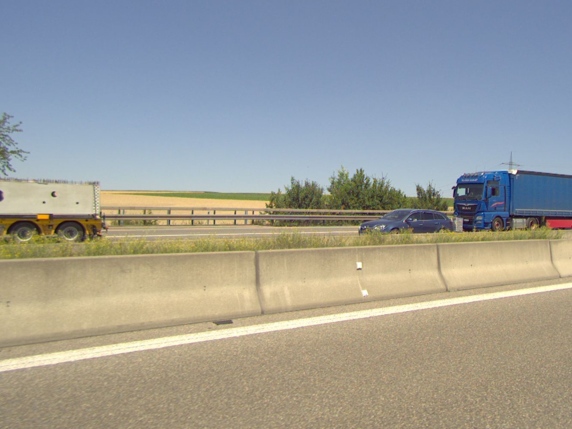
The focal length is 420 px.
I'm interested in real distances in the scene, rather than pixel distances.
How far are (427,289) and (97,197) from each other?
12.9m

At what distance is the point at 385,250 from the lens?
6959 millimetres

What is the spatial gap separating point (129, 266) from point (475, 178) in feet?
82.4

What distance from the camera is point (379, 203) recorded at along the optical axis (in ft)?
118

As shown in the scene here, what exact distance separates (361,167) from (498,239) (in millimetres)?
28759

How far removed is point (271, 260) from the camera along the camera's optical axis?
19.5 feet

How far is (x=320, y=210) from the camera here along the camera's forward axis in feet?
107

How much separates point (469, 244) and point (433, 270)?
1142mm

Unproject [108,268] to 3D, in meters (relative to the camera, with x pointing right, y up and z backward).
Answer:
(-2.04, -0.59, -5.04)

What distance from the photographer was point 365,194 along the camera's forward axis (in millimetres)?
35871

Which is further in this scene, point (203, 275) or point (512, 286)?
point (512, 286)

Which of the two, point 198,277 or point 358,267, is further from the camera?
point 358,267

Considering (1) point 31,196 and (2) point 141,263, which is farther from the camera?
(1) point 31,196

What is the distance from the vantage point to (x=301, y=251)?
6228 millimetres

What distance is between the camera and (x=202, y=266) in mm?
5523

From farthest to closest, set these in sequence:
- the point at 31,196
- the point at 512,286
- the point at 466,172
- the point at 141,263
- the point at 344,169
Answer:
the point at 344,169 > the point at 466,172 > the point at 31,196 > the point at 512,286 > the point at 141,263

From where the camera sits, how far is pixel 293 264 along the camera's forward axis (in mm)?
6131

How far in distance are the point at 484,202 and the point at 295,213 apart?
1211 cm

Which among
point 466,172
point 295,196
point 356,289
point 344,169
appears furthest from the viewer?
point 344,169

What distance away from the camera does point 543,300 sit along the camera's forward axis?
6477mm

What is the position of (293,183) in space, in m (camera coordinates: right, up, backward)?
(0.68, 2.37, -32.88)

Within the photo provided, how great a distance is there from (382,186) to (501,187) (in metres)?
11.1

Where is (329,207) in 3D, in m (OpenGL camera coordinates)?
(3.14, 0.49, -30.12)
